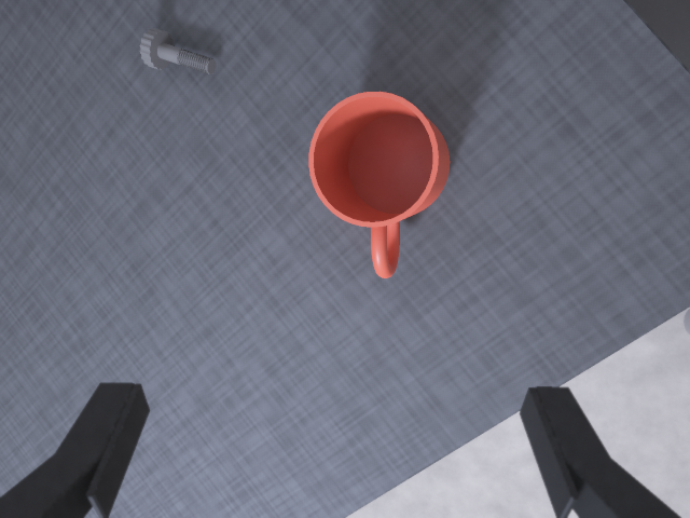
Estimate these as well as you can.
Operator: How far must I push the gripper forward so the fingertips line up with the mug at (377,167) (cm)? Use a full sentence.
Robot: The axial distance from the jaws to the mug at (377,167) is 24.2 cm.
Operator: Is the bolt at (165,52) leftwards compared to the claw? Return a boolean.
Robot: true
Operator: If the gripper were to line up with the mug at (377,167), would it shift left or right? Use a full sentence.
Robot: For alignment with the mug at (377,167), the direction of travel is right.
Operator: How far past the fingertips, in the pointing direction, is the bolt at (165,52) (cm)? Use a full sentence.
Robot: The axial distance from the jaws to the bolt at (165,52) is 30.9 cm.
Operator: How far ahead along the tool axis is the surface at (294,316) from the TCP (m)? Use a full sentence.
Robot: Only counting the approach direction, the surface at (294,316) is forward of the fingertip plane by 0.211 m.
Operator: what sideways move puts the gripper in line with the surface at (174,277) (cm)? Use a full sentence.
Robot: Measured left/right from the fingertips, the surface at (174,277) sits 14.5 cm left.
